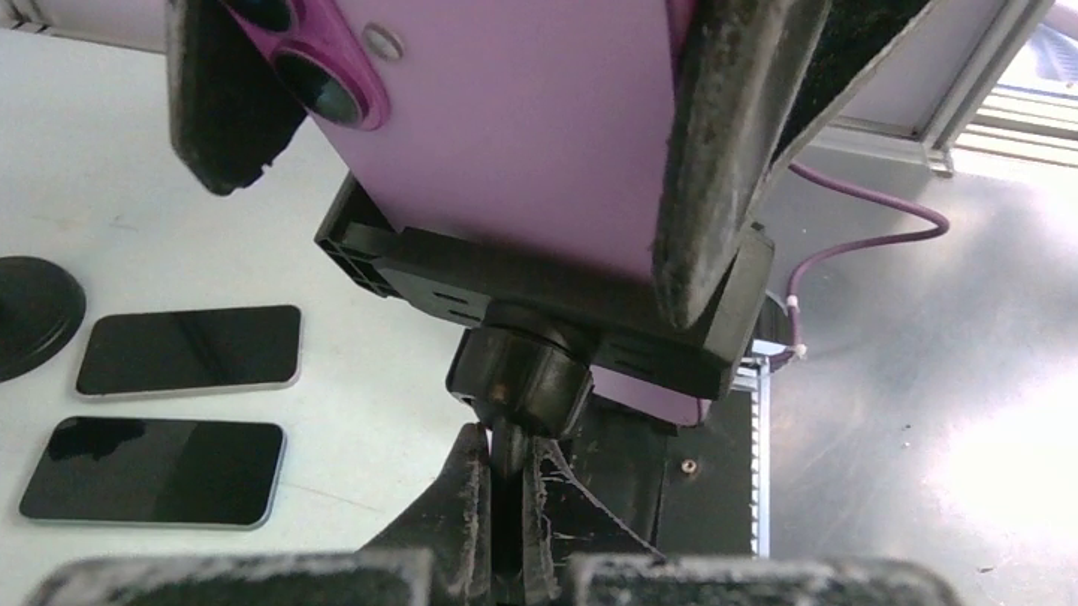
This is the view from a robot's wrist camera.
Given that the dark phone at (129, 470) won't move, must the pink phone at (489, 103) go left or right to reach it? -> Left.
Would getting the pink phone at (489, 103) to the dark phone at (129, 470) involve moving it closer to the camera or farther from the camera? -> Farther.
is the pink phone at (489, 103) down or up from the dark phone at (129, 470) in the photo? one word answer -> Up.
